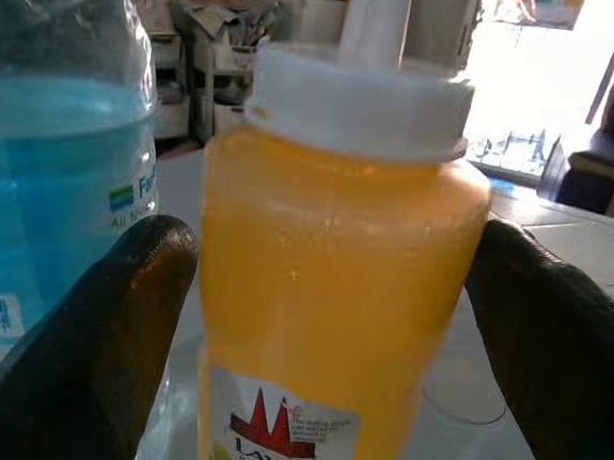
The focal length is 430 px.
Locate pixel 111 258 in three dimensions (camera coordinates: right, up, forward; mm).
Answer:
(-35, -5, 77)

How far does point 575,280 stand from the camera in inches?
2.74

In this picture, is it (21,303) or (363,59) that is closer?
(363,59)

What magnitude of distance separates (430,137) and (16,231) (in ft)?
0.29

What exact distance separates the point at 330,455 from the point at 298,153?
6.7 cm

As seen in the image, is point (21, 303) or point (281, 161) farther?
point (21, 303)

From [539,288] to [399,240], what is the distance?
0.03m

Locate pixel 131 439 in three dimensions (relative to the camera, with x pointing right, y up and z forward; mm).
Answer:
(-29, -34, 71)

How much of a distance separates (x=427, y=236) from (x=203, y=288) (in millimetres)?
42

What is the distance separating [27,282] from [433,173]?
0.09 m

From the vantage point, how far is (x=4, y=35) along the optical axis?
0.08m

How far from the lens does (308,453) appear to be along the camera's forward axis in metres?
0.09

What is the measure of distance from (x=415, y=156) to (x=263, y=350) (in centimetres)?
4.4

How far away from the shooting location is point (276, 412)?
88 millimetres

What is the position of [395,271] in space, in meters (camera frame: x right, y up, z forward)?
(0.014, -0.007, 0.069)

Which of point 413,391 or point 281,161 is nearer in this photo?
point 281,161

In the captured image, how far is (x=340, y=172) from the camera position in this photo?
67 mm

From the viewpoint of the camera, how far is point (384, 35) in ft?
0.21

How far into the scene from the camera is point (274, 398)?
0.09 metres

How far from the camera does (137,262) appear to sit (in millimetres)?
75

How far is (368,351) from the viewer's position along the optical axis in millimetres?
80
